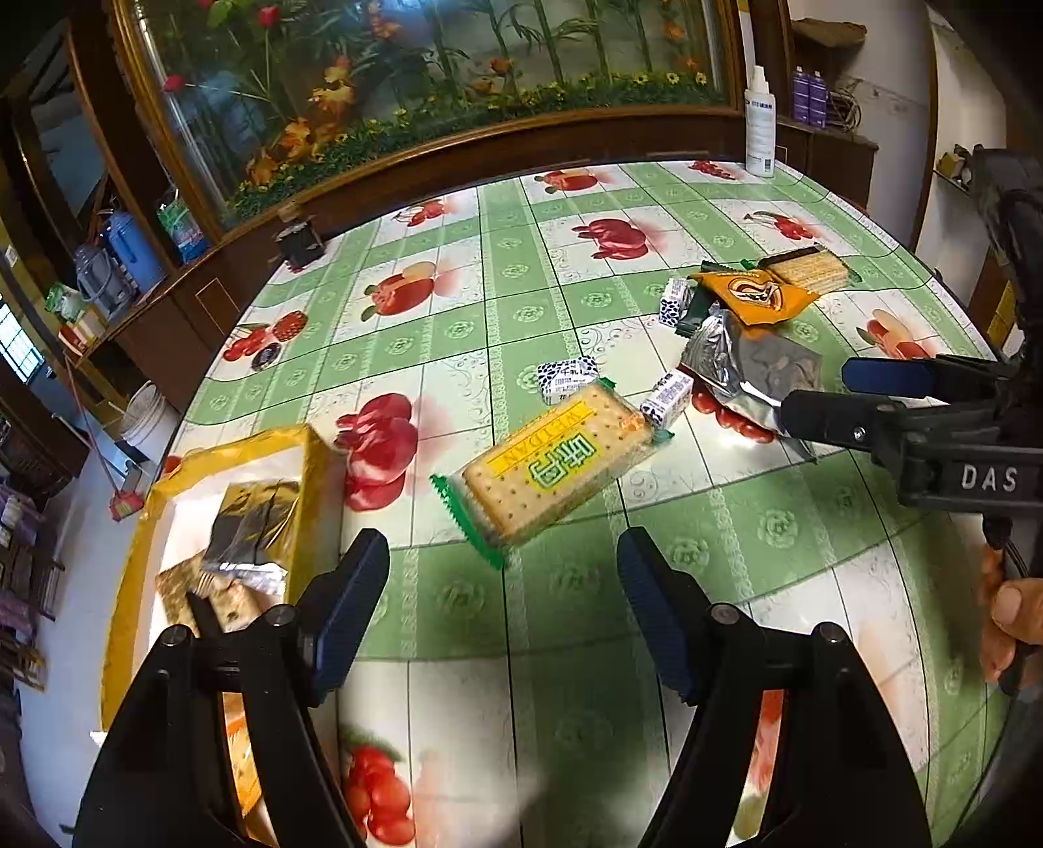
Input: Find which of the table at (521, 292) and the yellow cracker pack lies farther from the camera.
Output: The table
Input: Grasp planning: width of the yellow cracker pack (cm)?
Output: 4.8 cm
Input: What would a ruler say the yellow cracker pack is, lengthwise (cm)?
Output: 10.2 cm
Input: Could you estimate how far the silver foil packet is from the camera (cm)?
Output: 18.2 cm
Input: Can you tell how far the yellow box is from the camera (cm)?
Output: 18.0 cm
